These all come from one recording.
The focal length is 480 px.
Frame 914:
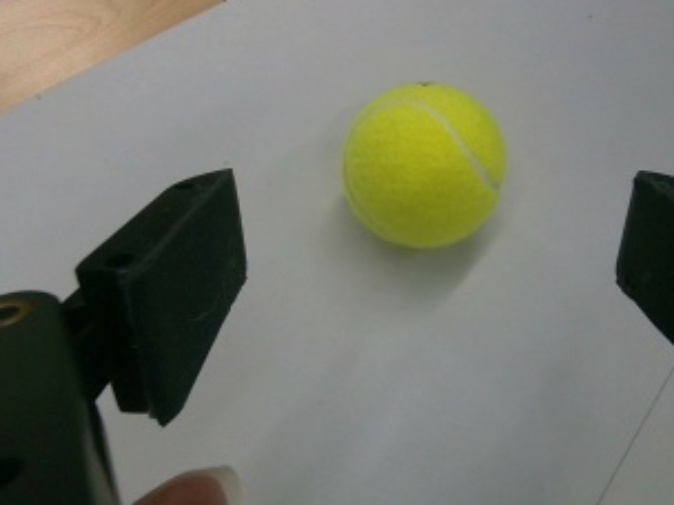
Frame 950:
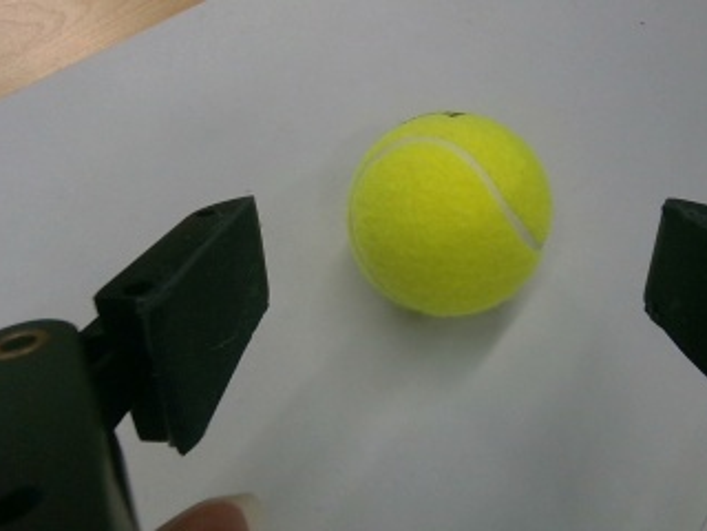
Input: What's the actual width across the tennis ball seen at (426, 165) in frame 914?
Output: about 6.1 centimetres
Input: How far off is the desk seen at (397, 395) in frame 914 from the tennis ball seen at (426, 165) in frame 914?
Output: about 8.8 centimetres
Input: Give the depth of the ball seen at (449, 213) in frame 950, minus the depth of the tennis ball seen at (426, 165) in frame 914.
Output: -3.9 centimetres
